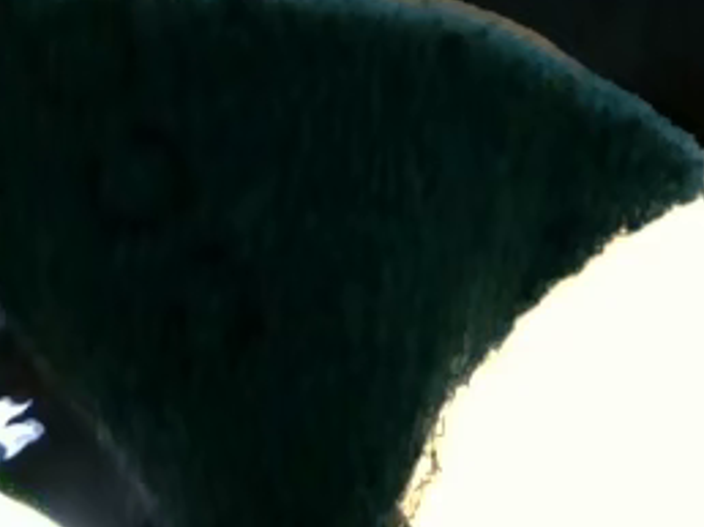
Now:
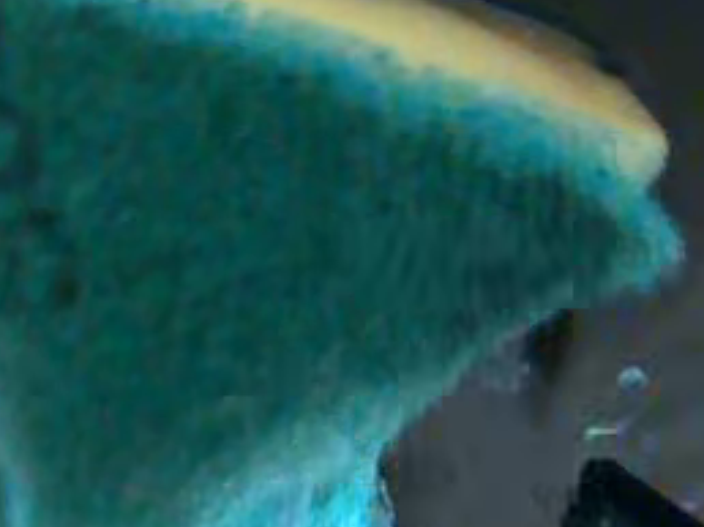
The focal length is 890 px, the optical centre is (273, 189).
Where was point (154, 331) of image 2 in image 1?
moved
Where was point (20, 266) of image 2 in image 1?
moved
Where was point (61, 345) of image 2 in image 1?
moved
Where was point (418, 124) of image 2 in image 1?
moved
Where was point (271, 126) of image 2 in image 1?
moved
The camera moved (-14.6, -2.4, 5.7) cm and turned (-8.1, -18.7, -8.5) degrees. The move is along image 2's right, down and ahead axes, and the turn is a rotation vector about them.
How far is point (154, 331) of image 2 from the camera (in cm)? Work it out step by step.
Same point in image 1: it moved, so can't triangulate
Depth by eye ≈ 6.9 cm
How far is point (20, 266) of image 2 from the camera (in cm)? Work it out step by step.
Same point in image 1: it moved, so can't triangulate
Depth by eye ≈ 6.8 cm
